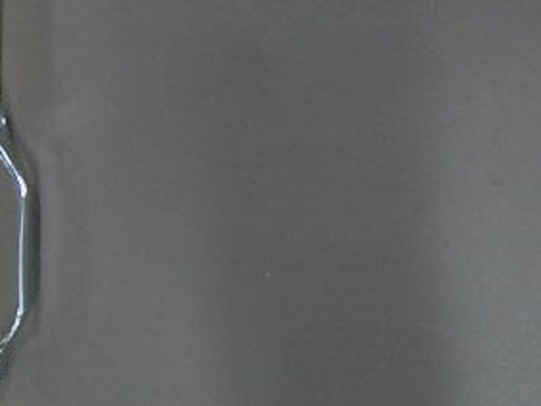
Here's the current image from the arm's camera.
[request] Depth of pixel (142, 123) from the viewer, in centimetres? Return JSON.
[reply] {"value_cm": 36.6}
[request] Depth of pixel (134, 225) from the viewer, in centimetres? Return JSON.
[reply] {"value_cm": 37.4}
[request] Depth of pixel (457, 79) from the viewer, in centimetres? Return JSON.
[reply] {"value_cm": 33.2}
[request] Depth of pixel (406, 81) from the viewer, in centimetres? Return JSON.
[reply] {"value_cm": 33.7}
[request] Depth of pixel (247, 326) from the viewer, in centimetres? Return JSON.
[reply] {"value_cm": 37.0}
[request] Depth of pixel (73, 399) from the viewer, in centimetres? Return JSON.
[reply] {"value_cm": 39.4}
